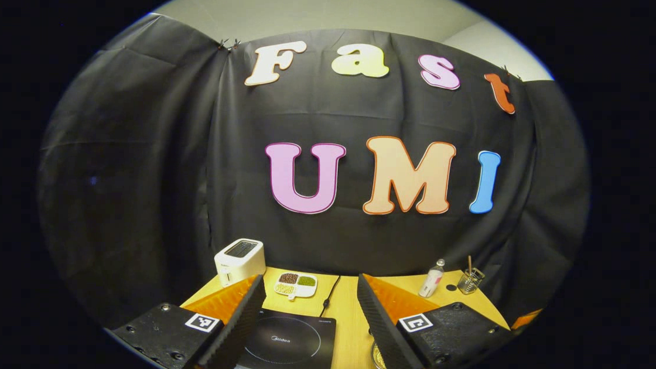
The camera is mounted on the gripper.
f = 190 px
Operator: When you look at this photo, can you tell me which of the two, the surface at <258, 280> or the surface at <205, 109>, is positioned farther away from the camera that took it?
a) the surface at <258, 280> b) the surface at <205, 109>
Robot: b) the surface at <205, 109>
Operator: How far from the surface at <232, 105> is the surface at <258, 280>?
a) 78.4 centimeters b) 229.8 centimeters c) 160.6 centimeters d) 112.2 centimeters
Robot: a) 78.4 centimeters
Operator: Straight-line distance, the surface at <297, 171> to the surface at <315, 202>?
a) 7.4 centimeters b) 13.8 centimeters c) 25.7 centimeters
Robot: b) 13.8 centimeters
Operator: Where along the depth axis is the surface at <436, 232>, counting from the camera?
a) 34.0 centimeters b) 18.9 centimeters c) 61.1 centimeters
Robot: c) 61.1 centimeters
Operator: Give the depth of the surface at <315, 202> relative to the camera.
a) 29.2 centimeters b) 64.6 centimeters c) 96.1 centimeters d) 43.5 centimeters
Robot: b) 64.6 centimeters
